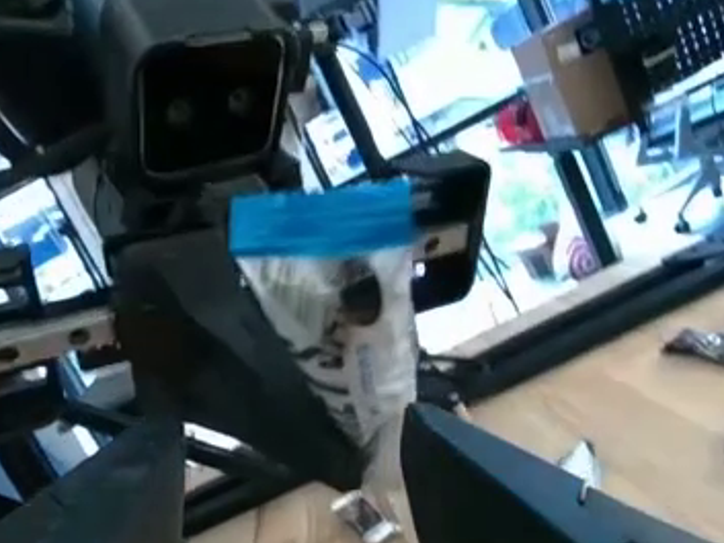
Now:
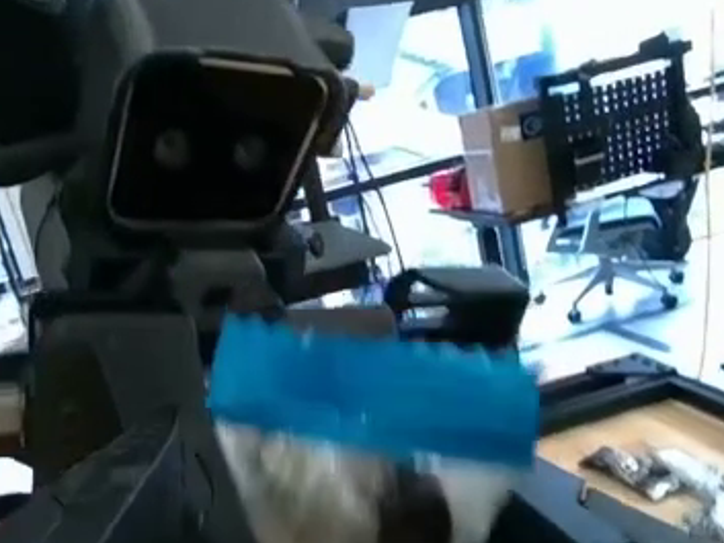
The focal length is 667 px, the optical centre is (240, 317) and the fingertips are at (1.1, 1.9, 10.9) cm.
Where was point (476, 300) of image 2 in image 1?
[447, 177]
